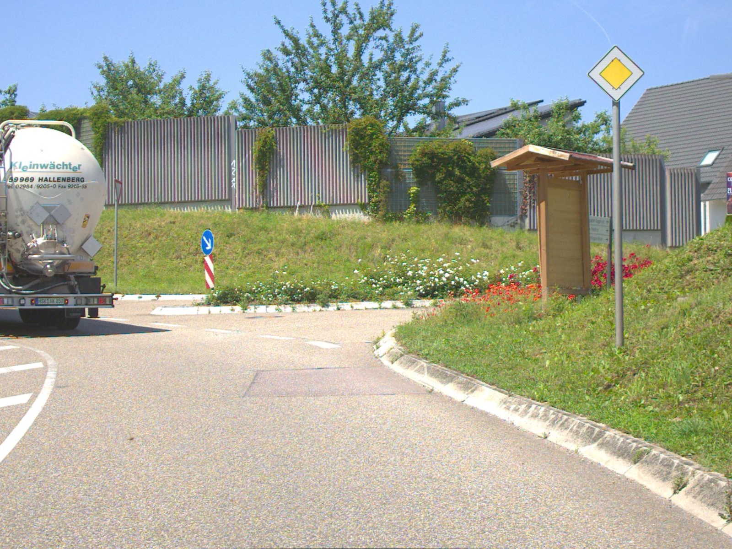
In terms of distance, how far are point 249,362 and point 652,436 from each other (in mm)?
9782

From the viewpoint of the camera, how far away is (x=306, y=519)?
8.64 metres

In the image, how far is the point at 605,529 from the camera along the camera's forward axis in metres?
8.30

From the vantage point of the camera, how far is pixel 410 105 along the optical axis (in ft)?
187

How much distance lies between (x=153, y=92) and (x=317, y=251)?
1705 cm

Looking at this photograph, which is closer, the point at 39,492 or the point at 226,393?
the point at 39,492

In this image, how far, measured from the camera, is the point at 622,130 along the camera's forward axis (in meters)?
64.2

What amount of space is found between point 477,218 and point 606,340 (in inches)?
1358

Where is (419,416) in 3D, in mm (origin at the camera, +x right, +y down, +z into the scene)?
(480, 1256, 13990)

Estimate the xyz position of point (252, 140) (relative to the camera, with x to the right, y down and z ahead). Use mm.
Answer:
(-3882, -4549, 53558)

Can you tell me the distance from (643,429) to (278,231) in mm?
40223

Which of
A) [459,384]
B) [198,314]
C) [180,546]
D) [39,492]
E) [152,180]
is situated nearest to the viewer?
[180,546]

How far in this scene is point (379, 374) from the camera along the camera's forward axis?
59.7 feet

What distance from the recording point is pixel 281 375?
1802 cm

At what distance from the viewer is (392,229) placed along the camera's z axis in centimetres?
5095

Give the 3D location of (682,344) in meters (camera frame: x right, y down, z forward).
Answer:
(2.89, 0.63, 14.32)

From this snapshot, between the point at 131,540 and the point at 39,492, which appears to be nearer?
the point at 131,540

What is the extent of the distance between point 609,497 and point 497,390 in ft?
17.9

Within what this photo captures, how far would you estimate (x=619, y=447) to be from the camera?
35.1 ft

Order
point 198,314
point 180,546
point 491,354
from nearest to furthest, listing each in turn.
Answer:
point 180,546 < point 491,354 < point 198,314

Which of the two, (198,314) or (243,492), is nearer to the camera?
(243,492)

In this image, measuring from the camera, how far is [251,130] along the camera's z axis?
2111 inches

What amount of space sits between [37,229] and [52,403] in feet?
40.2
